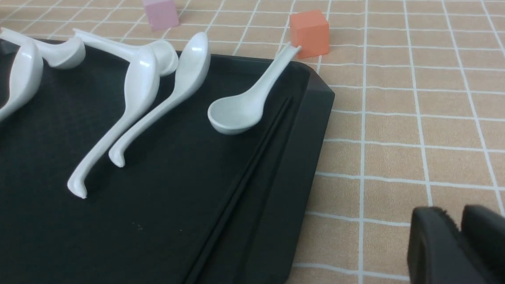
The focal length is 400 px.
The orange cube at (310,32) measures 42 mm across.
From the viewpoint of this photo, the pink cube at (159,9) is 492 mm away.
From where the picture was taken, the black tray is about 290 mm away.
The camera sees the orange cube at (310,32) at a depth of 417 mm.
